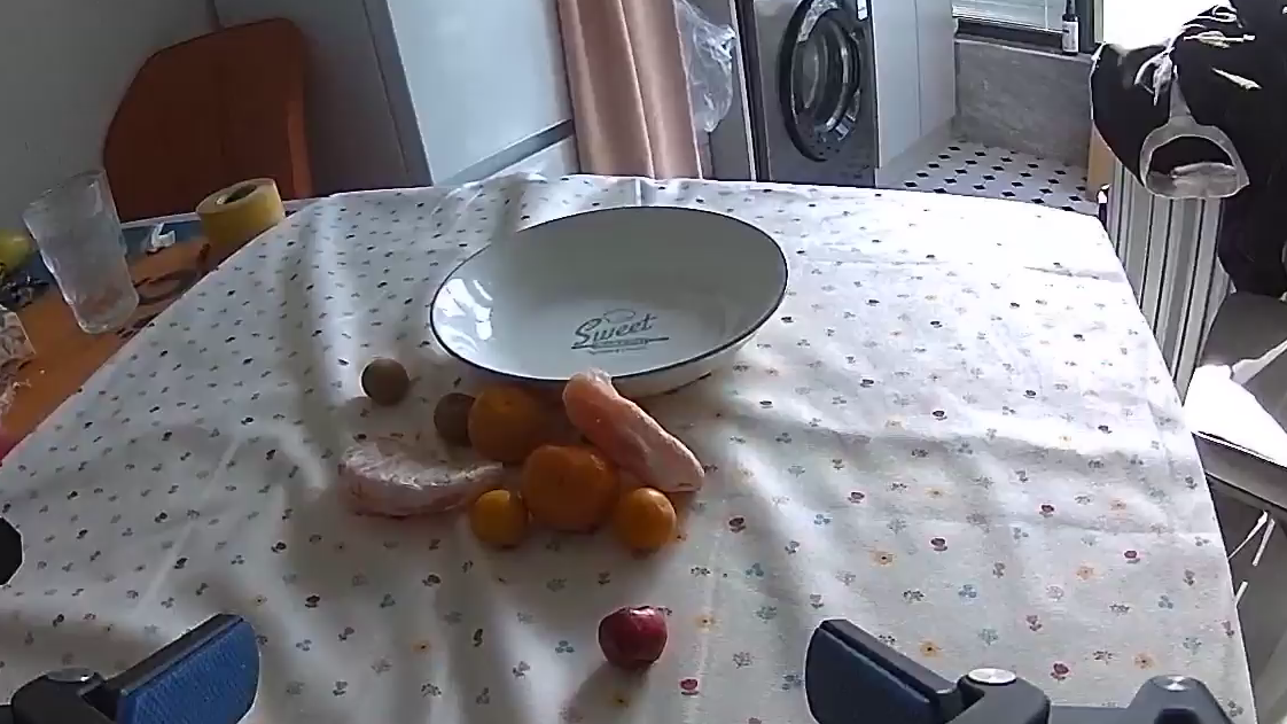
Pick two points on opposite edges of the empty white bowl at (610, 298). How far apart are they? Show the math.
Actual size: about 20.3 cm
Edge pixels: (428, 302), (782, 302)
Size in the image = 782 - 428 = 354 px
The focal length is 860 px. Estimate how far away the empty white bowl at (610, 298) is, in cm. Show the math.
Distance from the camera = focal length * actual size / size in the image = 860 * 20.3 / 354 = 49.3 cm
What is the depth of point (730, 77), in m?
1.637
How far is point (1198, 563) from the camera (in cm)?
27.4
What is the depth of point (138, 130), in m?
1.357
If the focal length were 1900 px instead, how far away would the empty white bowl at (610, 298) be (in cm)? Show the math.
Distance from the camera = focal length * actual size / size in the image = 1900 * 20.3 / 354 = 109.0 cm
